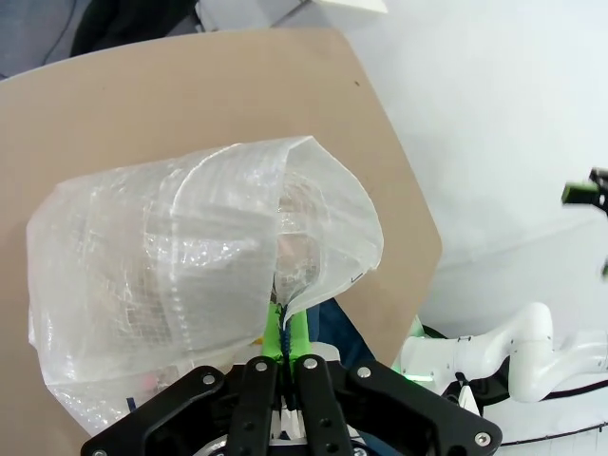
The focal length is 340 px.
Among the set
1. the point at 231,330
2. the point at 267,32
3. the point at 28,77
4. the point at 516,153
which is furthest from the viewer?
the point at 516,153

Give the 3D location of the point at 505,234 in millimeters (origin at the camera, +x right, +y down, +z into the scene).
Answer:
(761, 5, 1145)

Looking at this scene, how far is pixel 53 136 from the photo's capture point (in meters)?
0.247

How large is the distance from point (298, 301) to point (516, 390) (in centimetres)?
74.2

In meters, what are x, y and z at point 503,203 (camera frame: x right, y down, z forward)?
(0.733, -0.107, 1.112)

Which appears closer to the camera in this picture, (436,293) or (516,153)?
(516,153)

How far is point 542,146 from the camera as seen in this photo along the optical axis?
0.951 metres

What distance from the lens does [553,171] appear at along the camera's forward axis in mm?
956

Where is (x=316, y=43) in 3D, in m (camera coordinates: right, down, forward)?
(0.026, -0.380, 0.619)

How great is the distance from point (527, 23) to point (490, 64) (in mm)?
213

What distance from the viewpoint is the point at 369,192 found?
2.054ft

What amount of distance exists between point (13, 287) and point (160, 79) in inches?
10.59

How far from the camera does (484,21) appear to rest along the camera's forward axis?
0.898 metres

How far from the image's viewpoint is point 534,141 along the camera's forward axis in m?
0.962

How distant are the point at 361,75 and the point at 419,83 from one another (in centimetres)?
54.9

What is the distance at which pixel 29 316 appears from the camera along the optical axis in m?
0.204

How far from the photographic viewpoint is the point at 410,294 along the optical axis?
0.663 meters

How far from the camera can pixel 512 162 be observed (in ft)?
3.412

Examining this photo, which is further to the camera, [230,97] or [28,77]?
[230,97]

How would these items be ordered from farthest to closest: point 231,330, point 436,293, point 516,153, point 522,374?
point 436,293
point 516,153
point 522,374
point 231,330

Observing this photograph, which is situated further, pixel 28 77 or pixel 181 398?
pixel 28 77

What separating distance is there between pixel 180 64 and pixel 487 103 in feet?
3.446

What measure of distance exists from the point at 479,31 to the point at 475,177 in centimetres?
53.0
